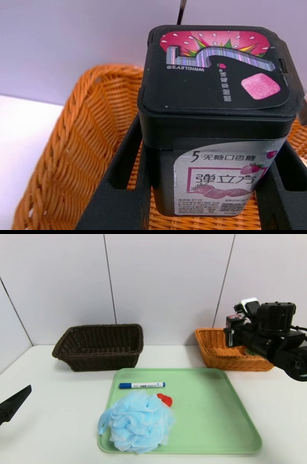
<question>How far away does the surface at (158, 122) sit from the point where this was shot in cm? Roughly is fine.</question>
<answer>7 cm, roughly.</answer>
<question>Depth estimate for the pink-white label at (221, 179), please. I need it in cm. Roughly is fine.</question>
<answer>8 cm.</answer>
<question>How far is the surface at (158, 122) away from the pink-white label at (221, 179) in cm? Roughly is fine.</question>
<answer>The distance is about 3 cm.</answer>
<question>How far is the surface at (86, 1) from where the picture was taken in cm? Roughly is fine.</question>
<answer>Looks like 22 cm.</answer>
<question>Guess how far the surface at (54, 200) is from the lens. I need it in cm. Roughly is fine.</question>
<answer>I'd estimate 19 cm.</answer>
